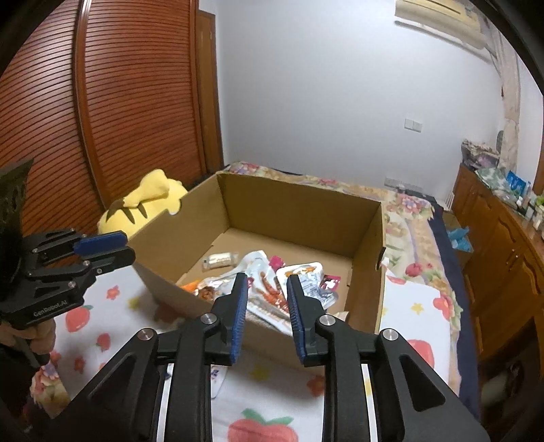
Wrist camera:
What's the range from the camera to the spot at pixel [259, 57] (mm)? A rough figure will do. ~1550 mm.
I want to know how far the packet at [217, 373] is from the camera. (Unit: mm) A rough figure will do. ~212 mm.
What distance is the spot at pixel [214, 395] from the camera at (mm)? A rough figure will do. ~186 mm.
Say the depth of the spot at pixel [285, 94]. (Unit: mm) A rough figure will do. ~1708 mm.
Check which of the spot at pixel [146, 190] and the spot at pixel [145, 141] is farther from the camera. The spot at pixel [145, 141].
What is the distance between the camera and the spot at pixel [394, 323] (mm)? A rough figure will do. ~249 mm.
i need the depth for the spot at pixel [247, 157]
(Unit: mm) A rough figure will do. ~2287 mm.
